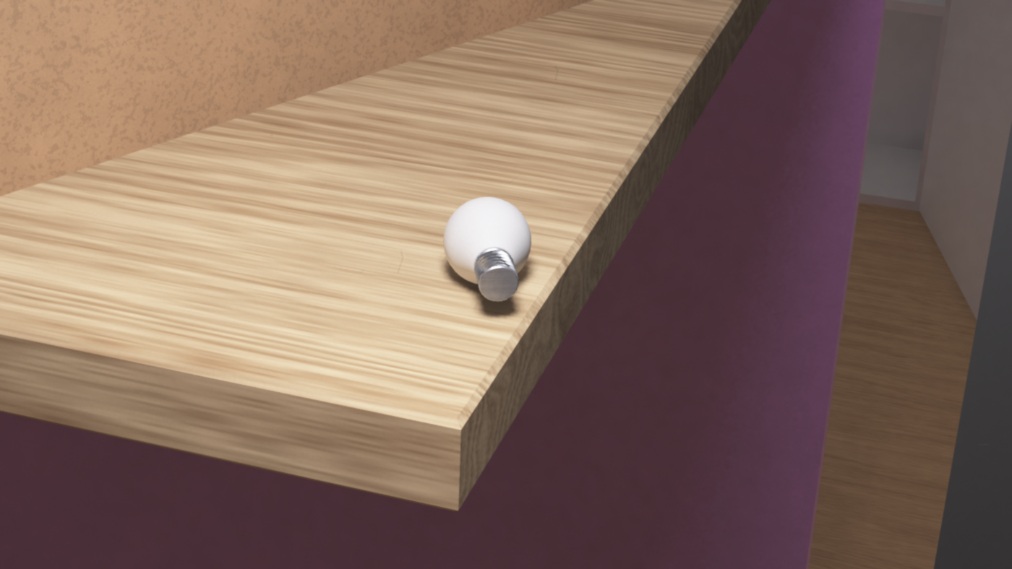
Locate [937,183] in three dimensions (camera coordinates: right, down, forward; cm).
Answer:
(60.5, -14.2, 275.1)

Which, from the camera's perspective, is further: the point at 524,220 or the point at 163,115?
the point at 163,115

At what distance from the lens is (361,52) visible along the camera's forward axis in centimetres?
72.6

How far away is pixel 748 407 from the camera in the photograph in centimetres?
148.5

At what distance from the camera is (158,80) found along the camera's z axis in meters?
0.661

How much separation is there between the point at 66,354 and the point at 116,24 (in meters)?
0.136

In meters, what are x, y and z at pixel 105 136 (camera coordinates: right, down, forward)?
(-0.133, -0.049, 0.653)

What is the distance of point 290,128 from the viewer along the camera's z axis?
0.687 m

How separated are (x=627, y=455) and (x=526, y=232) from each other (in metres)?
0.973

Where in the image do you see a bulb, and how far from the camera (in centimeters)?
(488, 245), 57.0 centimeters

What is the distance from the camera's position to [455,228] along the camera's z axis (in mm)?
578

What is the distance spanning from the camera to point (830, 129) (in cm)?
136.5

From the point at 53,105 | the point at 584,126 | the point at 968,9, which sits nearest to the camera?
the point at 53,105

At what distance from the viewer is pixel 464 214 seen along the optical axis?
578 mm

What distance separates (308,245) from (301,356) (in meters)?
0.068

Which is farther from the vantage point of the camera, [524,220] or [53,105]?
[53,105]

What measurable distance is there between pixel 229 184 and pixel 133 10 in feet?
0.213

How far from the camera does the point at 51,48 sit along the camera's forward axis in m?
0.624
